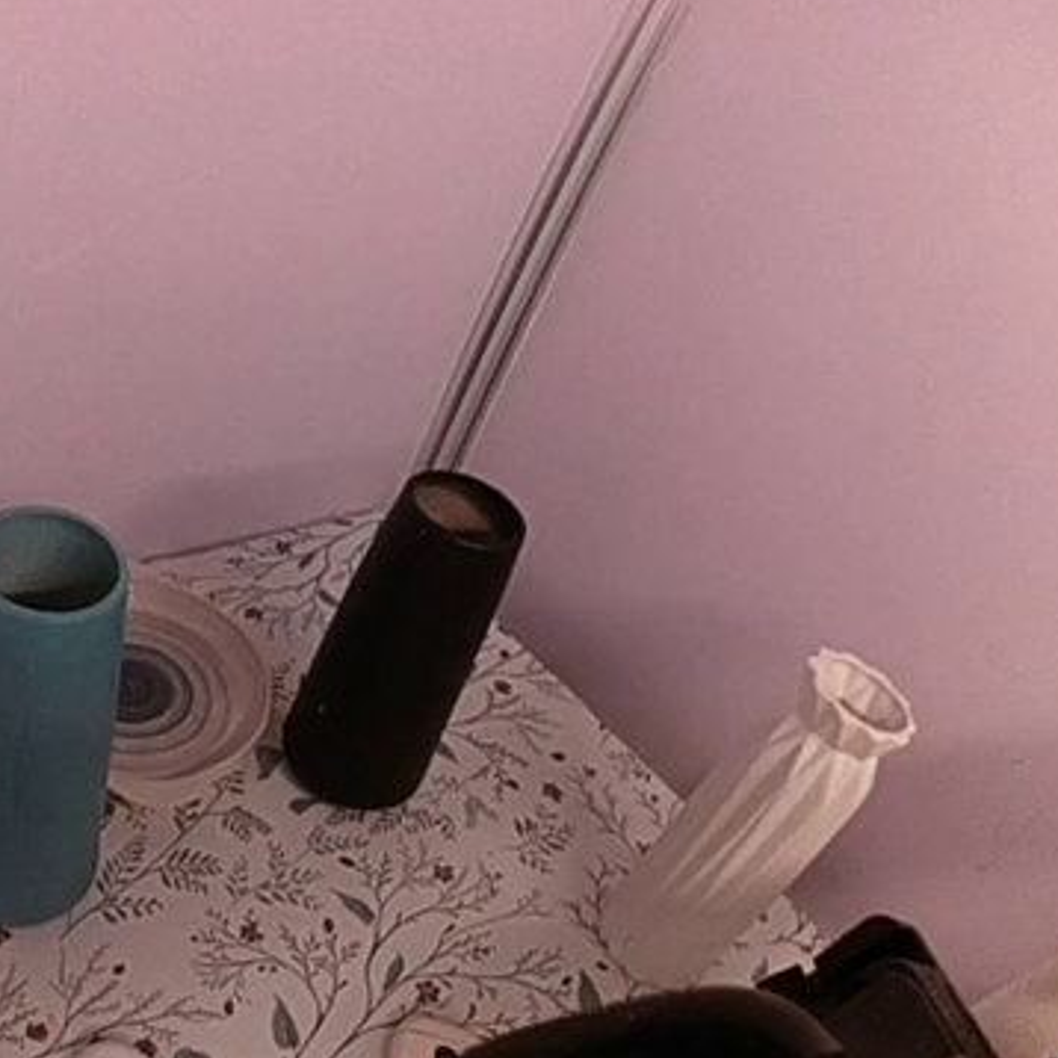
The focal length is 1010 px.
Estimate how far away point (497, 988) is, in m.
0.577
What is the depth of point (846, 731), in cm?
50.1
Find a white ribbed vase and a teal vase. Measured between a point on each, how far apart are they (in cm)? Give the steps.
White ribbed vase: pixel (758, 811), depth ≈ 53.7 cm
Teal vase: pixel (25, 713), depth ≈ 37.4 cm
Difference across the image ≈ 33.5 cm
Depth difference = 53.7 - 37.4 = 16.3 cm
Total distance = sqrt(difference across the image^2 + depth difference^2) = sqrt(33.5^2 + 16.3^2) = 37.3 cm
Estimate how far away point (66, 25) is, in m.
0.399
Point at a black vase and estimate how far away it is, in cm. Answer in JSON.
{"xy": [403, 642], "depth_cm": 55.4}
